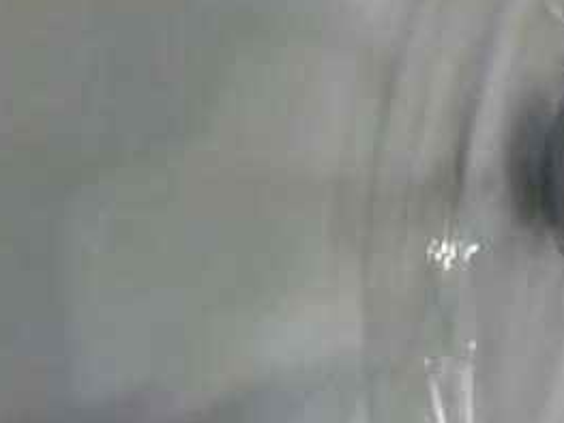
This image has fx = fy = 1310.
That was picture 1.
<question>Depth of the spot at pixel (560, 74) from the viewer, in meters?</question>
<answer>I'd say 0.233 metres.</answer>
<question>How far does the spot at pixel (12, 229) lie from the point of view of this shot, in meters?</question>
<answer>0.105 metres, roughly.</answer>
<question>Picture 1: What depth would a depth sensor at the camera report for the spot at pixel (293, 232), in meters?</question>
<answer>About 0.149 metres.</answer>
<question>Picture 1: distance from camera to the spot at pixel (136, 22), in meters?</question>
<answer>The spot at pixel (136, 22) sits about 0.118 metres away.</answer>
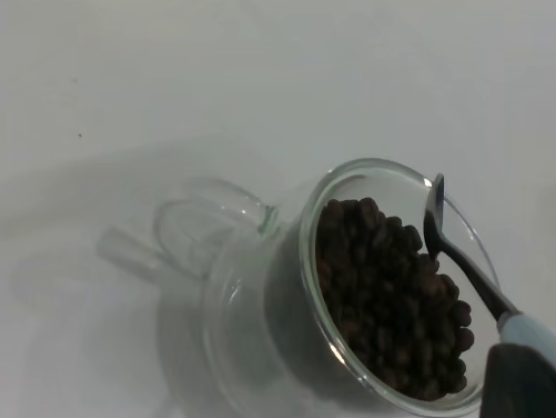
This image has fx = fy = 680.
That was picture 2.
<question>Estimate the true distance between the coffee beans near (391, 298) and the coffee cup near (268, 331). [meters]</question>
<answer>Close to 0.046 metres.</answer>
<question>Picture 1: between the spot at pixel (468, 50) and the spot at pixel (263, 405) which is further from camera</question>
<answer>The spot at pixel (468, 50) is further.</answer>
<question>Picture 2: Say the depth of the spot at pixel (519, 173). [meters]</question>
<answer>Estimated at 0.449 metres.</answer>
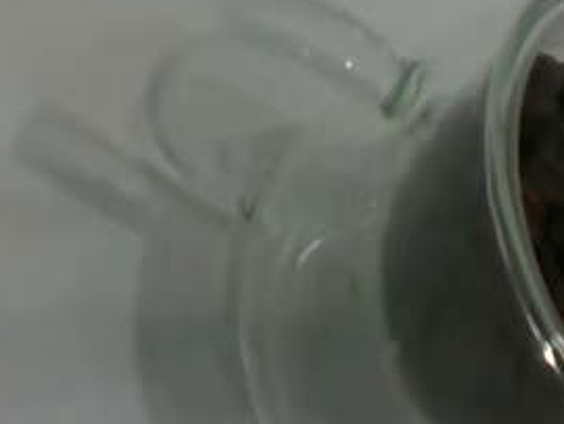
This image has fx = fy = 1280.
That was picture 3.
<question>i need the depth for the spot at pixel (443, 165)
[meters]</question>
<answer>Around 0.187 metres.</answer>
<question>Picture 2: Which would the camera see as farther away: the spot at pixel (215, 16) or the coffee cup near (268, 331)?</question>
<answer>My answer is the spot at pixel (215, 16).</answer>
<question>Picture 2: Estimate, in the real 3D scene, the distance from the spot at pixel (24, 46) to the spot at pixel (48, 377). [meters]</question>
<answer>They're about 0.138 metres apart.</answer>
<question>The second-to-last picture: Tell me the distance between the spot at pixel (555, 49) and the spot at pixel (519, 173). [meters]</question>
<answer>roughly 0.170 metres</answer>
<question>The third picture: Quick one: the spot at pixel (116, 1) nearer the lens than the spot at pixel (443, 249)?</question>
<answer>no</answer>
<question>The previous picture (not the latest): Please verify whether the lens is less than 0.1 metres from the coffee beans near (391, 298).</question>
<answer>no</answer>
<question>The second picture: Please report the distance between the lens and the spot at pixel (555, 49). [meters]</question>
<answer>Approximately 0.563 metres.</answer>
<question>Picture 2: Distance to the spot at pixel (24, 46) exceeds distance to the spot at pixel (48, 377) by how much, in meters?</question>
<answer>Something like 0.057 metres.</answer>
